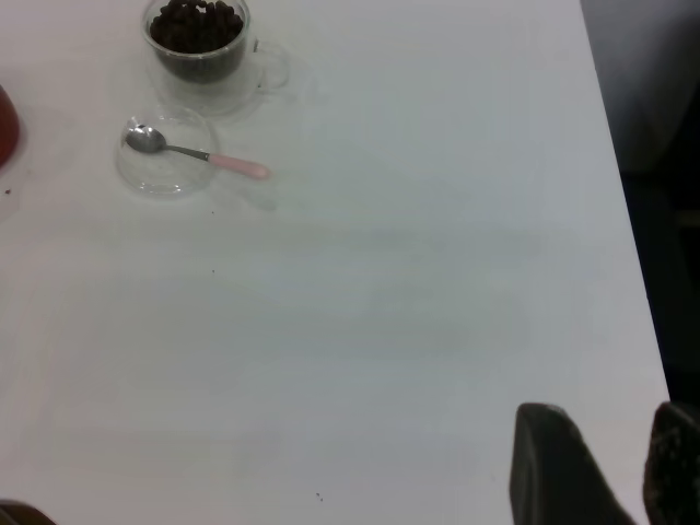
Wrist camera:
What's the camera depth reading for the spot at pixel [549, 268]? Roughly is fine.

approximately 53 centimeters

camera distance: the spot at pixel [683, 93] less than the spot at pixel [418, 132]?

no

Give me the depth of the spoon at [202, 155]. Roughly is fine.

approximately 56 centimeters

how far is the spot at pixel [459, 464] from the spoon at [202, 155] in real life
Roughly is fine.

approximately 32 centimeters

